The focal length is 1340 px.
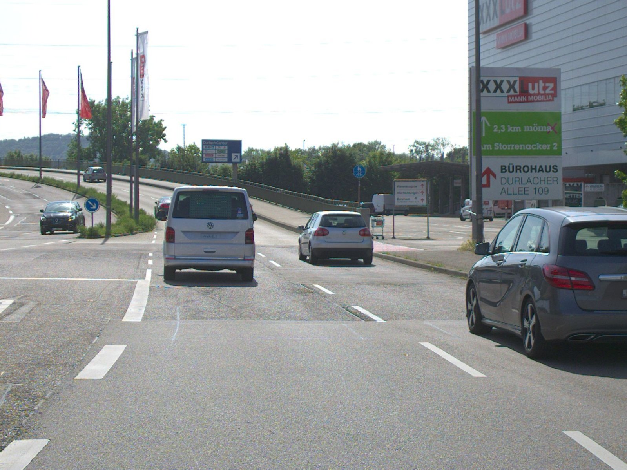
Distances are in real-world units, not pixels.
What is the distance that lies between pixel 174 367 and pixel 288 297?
9.20m

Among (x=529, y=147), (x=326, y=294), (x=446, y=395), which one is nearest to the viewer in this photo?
(x=446, y=395)

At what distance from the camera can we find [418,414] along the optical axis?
971 centimetres

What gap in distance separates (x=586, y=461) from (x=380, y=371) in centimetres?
429

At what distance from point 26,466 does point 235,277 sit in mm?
19764

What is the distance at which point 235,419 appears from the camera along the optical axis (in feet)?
30.9

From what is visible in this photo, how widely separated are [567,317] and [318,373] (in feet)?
8.07

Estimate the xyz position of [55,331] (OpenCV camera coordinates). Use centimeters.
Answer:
(-298, 111, 1550)

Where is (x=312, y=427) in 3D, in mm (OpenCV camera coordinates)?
(-8, 1302, 9162)

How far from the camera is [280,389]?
10839mm

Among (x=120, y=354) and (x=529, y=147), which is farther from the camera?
(x=529, y=147)

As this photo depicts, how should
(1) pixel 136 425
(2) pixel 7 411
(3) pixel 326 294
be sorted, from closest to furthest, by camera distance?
1. (1) pixel 136 425
2. (2) pixel 7 411
3. (3) pixel 326 294

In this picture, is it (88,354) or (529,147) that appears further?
(529,147)

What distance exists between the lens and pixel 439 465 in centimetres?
783

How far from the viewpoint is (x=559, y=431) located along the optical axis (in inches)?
355

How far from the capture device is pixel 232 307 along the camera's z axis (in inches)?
755

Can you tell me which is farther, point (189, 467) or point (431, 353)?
point (431, 353)

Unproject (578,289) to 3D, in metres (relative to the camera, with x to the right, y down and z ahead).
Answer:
(2.45, 0.50, 12.45)

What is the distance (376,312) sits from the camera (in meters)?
19.0

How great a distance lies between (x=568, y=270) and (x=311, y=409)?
146 inches

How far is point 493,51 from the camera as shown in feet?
135

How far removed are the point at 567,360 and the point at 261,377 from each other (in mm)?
3102

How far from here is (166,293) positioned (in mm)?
22195
